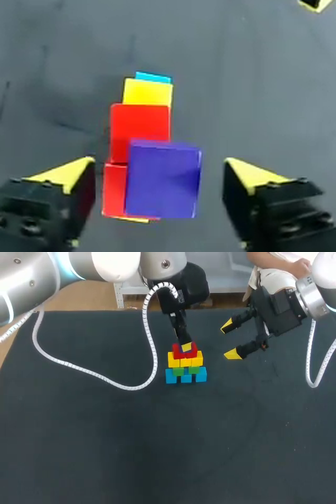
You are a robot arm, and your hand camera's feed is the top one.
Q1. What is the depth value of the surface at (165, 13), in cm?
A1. 25.3

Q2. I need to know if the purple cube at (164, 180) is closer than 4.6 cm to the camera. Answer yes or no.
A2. no

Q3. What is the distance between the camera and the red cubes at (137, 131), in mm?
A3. 139

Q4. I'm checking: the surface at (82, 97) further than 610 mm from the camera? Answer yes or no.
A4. no

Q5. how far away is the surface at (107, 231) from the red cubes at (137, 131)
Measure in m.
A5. 0.164

